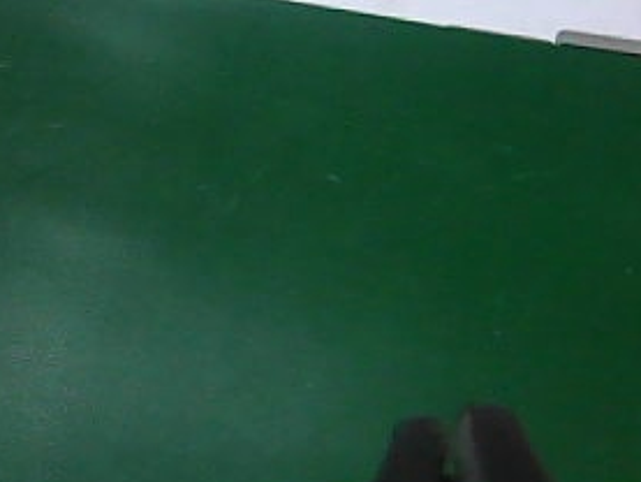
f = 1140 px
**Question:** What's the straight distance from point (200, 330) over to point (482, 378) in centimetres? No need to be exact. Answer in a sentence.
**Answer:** My estimate is 7 centimeters.

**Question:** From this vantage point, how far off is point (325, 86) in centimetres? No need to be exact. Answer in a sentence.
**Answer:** Its depth is about 32 centimeters.

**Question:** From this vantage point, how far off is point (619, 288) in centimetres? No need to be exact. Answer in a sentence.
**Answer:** It's roughly 30 centimeters from the lens.

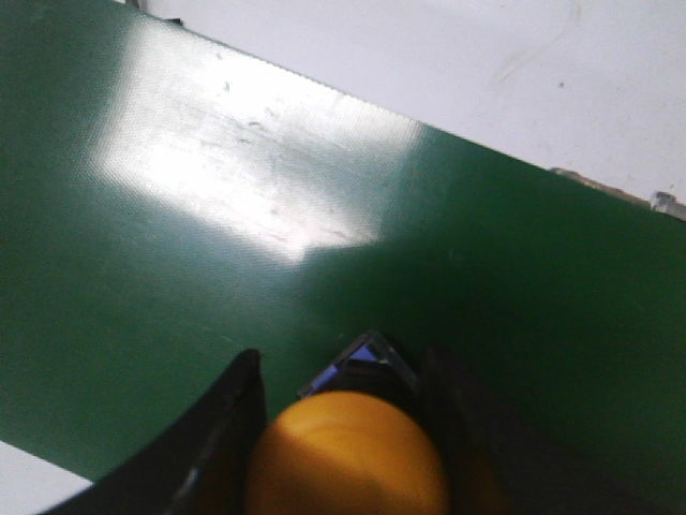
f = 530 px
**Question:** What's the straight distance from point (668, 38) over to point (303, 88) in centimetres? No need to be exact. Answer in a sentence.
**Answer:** My estimate is 18 centimeters.

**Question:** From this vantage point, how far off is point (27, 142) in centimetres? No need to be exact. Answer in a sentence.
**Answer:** Its depth is about 18 centimeters.

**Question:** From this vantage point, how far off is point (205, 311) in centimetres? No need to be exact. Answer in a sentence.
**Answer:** It's roughly 17 centimeters from the lens.

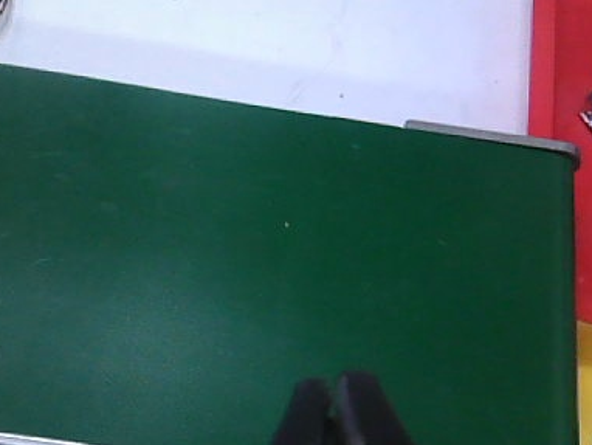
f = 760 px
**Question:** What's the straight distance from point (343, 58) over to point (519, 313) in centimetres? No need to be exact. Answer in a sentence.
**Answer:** My estimate is 19 centimeters.

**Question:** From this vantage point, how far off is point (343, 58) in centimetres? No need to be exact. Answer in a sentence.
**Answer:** Its depth is about 43 centimeters.

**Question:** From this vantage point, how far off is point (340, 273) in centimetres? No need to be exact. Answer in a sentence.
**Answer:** It's roughly 30 centimeters from the lens.

